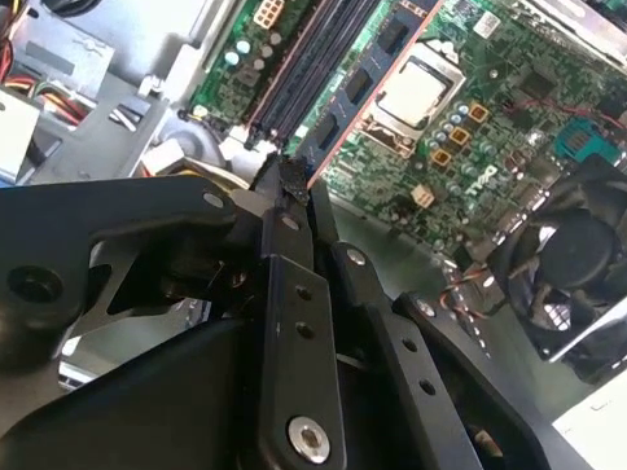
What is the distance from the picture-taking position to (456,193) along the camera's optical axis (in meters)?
0.367

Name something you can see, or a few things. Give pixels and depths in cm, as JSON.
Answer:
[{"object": "black fan", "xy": [592, 259], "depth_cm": 27.9}, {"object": "ram", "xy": [378, 56], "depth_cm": 14.8}]

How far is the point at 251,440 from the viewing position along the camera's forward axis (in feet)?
0.203

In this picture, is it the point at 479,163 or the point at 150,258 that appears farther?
the point at 479,163

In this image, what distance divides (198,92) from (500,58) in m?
0.192

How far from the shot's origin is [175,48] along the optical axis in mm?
322

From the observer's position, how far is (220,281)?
0.369ft

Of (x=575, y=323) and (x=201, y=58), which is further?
(x=201, y=58)

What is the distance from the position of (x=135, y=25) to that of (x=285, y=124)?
0.115m

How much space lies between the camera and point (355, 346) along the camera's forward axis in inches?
3.96

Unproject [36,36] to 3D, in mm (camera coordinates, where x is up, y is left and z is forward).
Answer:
(106, 147, 258)

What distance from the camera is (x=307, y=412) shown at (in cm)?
6.8

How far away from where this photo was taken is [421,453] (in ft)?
0.232

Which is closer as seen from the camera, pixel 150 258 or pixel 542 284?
pixel 150 258

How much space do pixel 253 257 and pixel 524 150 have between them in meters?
0.304

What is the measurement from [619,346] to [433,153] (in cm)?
15.9

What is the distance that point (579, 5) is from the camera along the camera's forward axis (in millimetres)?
245

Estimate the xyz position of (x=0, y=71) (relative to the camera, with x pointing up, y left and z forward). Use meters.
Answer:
(0.080, 0.154, 0.237)
